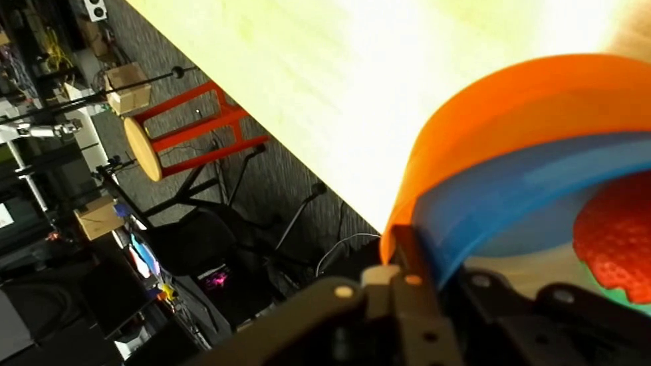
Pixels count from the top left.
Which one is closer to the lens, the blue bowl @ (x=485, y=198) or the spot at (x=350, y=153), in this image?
the blue bowl @ (x=485, y=198)

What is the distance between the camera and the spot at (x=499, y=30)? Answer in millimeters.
215 millimeters

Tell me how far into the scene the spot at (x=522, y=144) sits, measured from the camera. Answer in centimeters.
12.8 centimeters

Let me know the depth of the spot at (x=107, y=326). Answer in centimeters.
315.3 centimeters

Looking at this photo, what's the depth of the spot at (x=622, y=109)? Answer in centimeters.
12.5 centimeters

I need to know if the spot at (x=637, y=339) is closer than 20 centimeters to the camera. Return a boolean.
true

